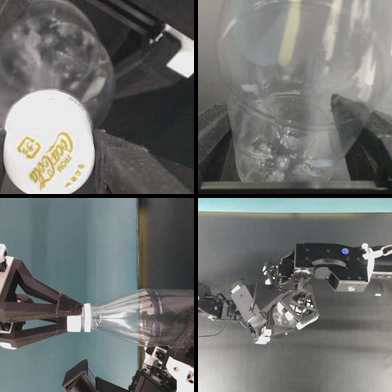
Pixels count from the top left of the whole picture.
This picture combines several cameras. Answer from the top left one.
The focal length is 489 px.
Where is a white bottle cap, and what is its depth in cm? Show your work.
Pixel: (49, 143)
Edges: (4, 144), (93, 144)
Apparent size = 93 - 4 = 89 px
Actual size ≈ 2.8 cm
Distance = focal length * actual size / apparent size = 489 * 2.8 / 89 = 15.4 cm
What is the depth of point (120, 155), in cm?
12.3
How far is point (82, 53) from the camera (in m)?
0.209
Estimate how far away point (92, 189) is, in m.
0.388
